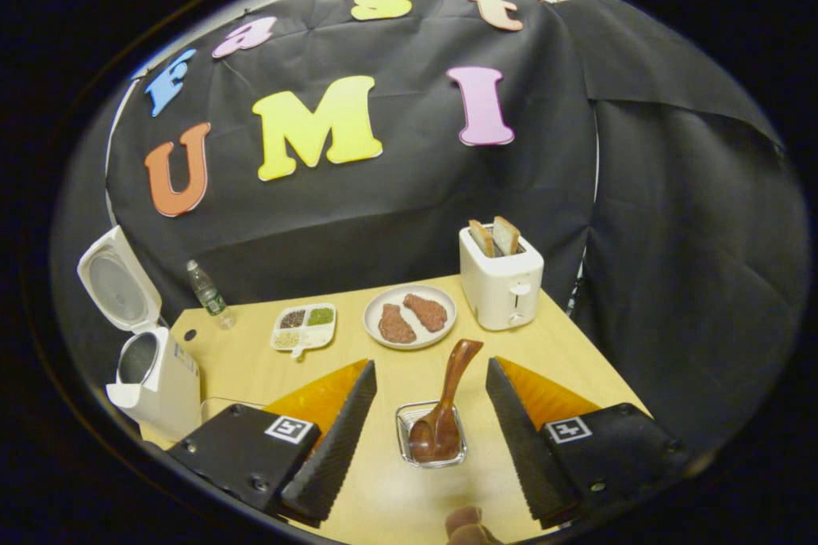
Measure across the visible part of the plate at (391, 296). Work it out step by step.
Physical size ≈ 20.3 cm
Edge pixels: (363, 316), (455, 316)
Size in pixels = 455 − 363 = 92 px
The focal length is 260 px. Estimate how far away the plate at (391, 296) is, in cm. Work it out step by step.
Depth = focal length × physical size / size in pixels = 260 × 20.3 / 92 = 57.4 cm
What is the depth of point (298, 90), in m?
0.488
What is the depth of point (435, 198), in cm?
70.7
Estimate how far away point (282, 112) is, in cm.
50.8
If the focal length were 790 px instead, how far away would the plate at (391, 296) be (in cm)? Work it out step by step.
Depth = focal length × physical size / size in pixels = 790 × 20.3 / 92 = 174.3 cm
